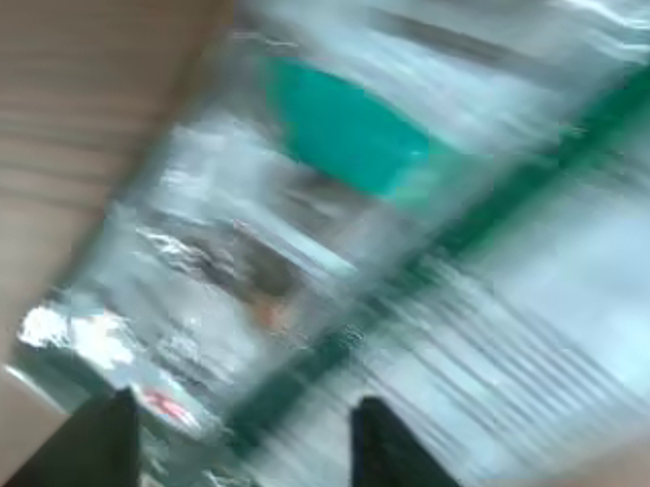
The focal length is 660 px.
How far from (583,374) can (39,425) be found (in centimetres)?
20.5

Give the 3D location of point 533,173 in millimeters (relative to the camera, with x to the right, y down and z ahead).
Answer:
(47, -17, 160)

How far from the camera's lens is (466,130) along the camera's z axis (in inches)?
6.24

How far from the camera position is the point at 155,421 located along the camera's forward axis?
0.242 meters

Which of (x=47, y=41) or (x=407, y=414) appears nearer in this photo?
(x=47, y=41)

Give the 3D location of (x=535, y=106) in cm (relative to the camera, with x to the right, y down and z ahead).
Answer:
(4.6, -3.1, 15.2)

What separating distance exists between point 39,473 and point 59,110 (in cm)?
14.0

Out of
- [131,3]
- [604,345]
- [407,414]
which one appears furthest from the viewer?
[407,414]

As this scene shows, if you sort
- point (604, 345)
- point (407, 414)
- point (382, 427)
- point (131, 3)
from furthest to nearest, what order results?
1. point (407, 414)
2. point (604, 345)
3. point (131, 3)
4. point (382, 427)

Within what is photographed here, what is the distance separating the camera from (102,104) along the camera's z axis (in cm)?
17.7

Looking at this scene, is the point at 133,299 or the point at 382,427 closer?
the point at 382,427

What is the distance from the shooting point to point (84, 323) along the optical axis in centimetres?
22.5

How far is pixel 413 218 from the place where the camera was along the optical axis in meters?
0.174

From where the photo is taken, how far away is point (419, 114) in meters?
0.159

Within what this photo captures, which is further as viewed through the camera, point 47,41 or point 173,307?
point 173,307

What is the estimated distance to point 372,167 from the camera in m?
0.169

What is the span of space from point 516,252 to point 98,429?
122 millimetres

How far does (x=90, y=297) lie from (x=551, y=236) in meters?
0.144

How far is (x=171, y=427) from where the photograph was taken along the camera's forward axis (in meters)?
0.241

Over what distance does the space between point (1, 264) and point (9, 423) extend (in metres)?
0.087

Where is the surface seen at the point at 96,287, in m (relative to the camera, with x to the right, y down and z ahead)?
(-0.077, 0.015, 0.215)

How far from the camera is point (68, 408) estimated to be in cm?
25.3
